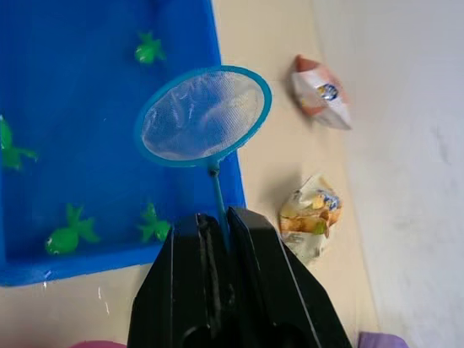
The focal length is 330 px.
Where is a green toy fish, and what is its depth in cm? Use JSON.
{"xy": [63, 241], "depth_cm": 22.9}
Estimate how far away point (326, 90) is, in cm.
51.4
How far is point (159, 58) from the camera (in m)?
0.316
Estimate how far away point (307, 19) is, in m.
0.657
